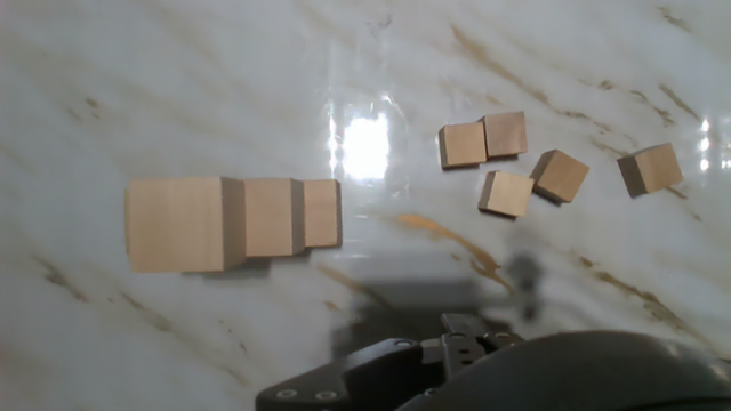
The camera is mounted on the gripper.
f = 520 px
What's the distance from my viewpoint to the close group at (507, 194)? Give it in millimetres.
Answer:
389
camera to pixel (198, 139) distance pls
Give it in millimetres.
Answer:
412
In this picture, how far from the camera is pixel (611, 148)? Give it in millimetres.
Answer:
416
